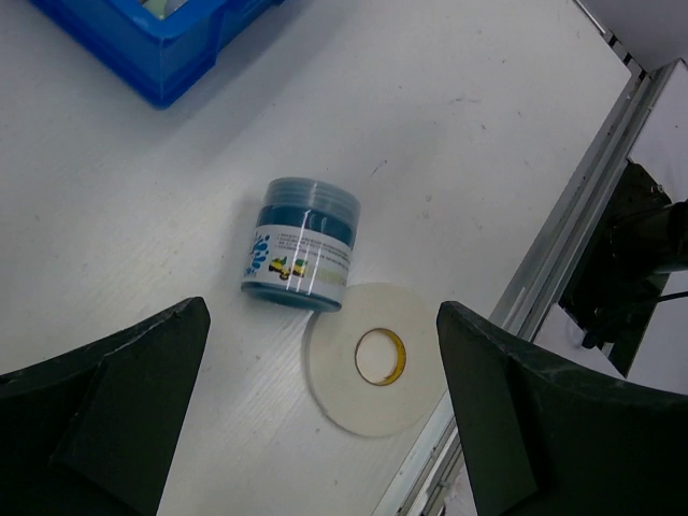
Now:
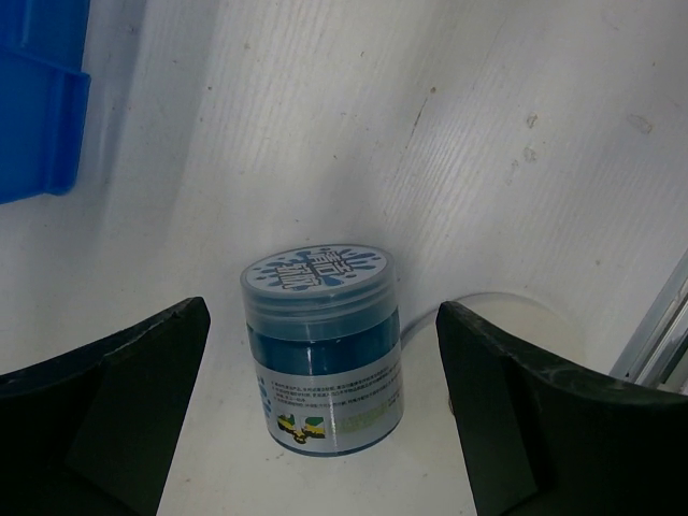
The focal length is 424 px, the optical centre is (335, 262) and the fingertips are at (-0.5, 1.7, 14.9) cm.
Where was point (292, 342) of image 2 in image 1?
[303, 208]
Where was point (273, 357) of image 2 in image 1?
[286, 216]
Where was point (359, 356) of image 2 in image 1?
[339, 233]
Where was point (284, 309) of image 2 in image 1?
[303, 188]
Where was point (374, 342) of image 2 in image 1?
[346, 233]
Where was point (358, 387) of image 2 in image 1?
[334, 252]
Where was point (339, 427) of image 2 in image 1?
[317, 273]
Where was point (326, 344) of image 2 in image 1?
[324, 214]
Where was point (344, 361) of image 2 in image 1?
[331, 230]
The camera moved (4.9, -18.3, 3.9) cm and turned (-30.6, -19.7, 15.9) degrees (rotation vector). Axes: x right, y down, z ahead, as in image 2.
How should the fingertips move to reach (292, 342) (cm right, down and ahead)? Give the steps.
In image 1: (303, 208)
Lens distortion: small
Corrected for the turn = (303, 208) rotated by (30.6, 19.7, -15.9) degrees = (408, -81)
Shift in y = -81 − 342 = -423 px
Pixels from centre = -81 − 262 = -343 px
Depth = (focal length × move down − pixels from centre × move ahead) ÷ shift = (424 × (-18.3) − (-343) × 3.9) ÷ (-423) = (-7759.2 − (-1337.7)) ÷ (-423) = -6421.5 ÷ (-423) = 15.2 cm
Right of the camera = (x − centre x) × depth ÷ focal length = (292 − 335) × 15.2 ÷ 424 = -1.5 cm
Down from the camera = (y − centre y) × depth ÷ focal length = (342 − 262) × 15.2 ÷ 424 = 2.9 cm
From the fingertips = (right, down, depth) − fingertips = (-1.5, 2.9, 15.2) − (-0.5, 1.7, 14.9) = (-1.0, 1.2, 0.3) cm
Between the fingers? yes
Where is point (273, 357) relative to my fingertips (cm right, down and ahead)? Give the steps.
In image 1: (286, 216)
Lens distortion: small
Corrected for the turn = (286, 216) rotated by (30.6, 19.7, -15.9) degrees = (390, -59)
Shift in y = -59 − 357 = -416 px
Pixels from centre = -59 − 262 = -321 px
Depth = (focal length × move down − pixels from centre × move ahead) ÷ shift = (424 × (-18.3) − (-321) × 3.9) ÷ (-416) = (-7759.2 − (-1251.9)) ÷ (-416) = -6507.3 ÷ (-416) = 15.6 cm
Right of the camera = (x − centre x) × depth ÷ focal length = (273 − 335) × 15.6 ÷ 424 = -2.3 cm
Down from the camera = (y − centre y) × depth ÷ focal length = (357 − 262) × 15.6 ÷ 424 = 3.5 cm
From the fingertips = (right, down, depth) − fingertips = (-2.3, 3.5, 15.6) − (-0.5, 1.7, 14.9) = (-1.8, 1.8, 0.7) cm
Between the fingers? maybe
